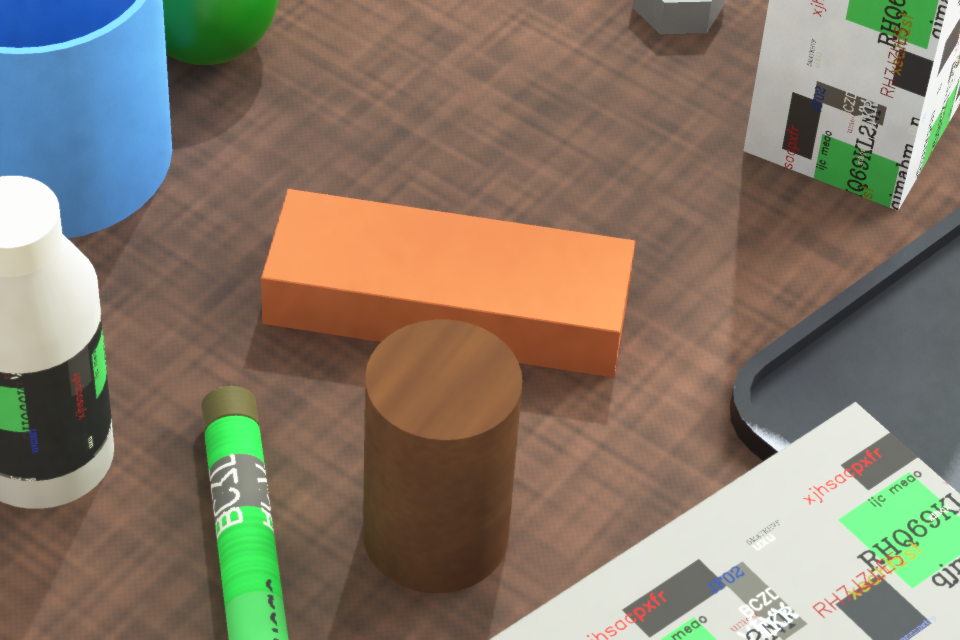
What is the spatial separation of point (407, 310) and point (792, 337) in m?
0.135

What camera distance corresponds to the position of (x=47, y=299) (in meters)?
0.790

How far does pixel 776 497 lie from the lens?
30.92 inches

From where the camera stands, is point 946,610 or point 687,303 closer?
point 946,610

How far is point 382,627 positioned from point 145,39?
8.78 inches

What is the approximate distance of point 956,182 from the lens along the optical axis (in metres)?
0.972

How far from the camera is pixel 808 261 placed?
0.942m

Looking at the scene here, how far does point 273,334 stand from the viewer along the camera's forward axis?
0.908 metres

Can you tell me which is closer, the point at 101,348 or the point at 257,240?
the point at 101,348

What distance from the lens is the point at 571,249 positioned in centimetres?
90.7

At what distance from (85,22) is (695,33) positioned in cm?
23.8

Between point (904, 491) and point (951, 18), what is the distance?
0.646 feet

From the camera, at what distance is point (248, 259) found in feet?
3.053

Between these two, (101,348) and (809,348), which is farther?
(809,348)

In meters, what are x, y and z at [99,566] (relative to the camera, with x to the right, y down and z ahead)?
(-0.123, 0.080, 0.839)

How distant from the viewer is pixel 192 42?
96.4 cm

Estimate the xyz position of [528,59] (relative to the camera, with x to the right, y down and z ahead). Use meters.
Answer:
(0.019, -0.101, 1.006)
